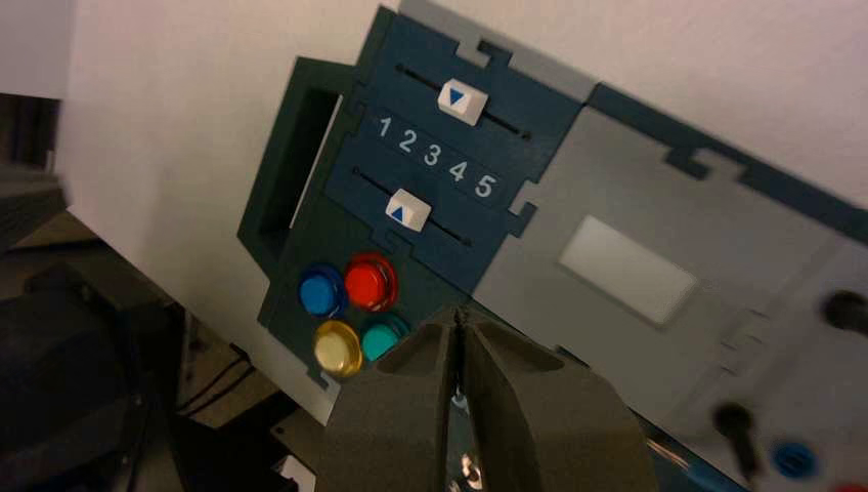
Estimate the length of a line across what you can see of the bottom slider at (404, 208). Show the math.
True size ≈ 2.0 cm
Endpoints: (389, 201), (427, 219)
Size in the image = √((427 − 389)² + (219 − 201)²) = 42 px
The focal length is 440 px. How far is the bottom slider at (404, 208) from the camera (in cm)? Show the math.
Depth = focal length × true size ÷ size in the image = 440 × 2.0 ÷ 42 = 21.0 cm
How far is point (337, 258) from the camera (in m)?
0.241
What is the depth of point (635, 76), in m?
0.244
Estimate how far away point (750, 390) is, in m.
0.167
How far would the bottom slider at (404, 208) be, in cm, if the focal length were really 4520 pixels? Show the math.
Depth = focal length × true size ÷ size in the image = 4520 × 2.0 ÷ 42 = 215.2 cm
